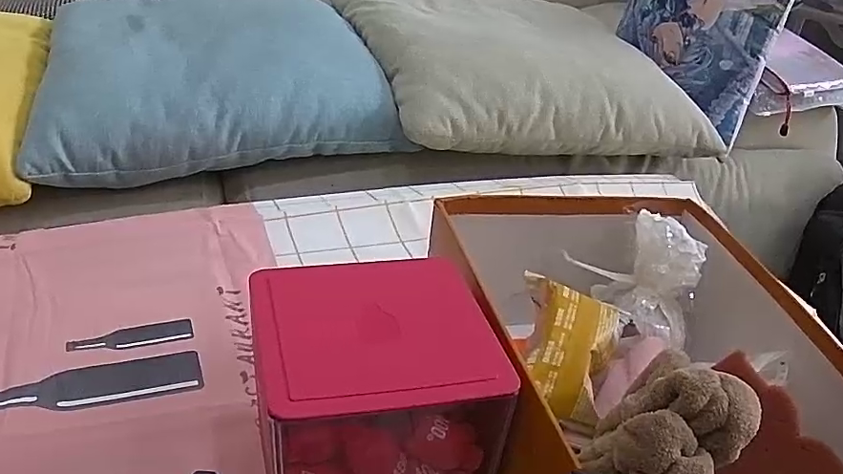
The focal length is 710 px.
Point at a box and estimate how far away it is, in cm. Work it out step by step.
Location: (388, 384)
Opposite edges: (259, 420), (514, 401)
Apparent size = √((514 - 259)² + (420 - 401)²) = 256 px
Physical size ≈ 12.1 cm
Distance from the camera = focal length · physical size / apparent size = 710 · 12.1 / 256 = 33.6 cm
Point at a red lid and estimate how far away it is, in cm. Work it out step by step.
Location: (367, 336)
Opposite edges: (257, 347), (487, 323)
Apparent size = √((487 - 257)² + (347 - 323)²) = 231 px
Physical size ≈ 11.8 cm
Distance from the camera = focal length · physical size / apparent size = 710 · 11.8 / 231 = 36.3 cm
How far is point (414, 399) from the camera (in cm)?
32.1
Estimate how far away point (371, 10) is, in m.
0.907
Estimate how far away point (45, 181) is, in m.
0.664
